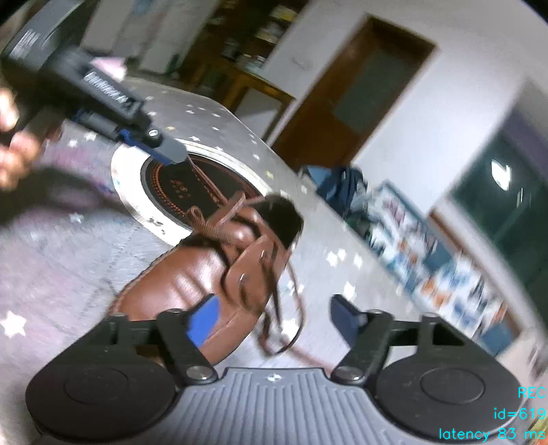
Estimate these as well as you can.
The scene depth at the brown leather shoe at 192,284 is 0.18 m.
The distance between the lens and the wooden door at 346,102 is 2.30 m.
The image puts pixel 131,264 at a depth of 0.22 m.
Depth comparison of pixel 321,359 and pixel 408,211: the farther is pixel 408,211.
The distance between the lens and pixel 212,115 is 0.71 m.
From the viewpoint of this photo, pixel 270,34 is 2.61 m away.
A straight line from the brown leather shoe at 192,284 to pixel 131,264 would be 0.09 m long.
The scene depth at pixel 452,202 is 2.00 m.
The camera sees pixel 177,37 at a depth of 2.96 m.
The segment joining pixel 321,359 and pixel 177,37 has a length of 4.64 m.
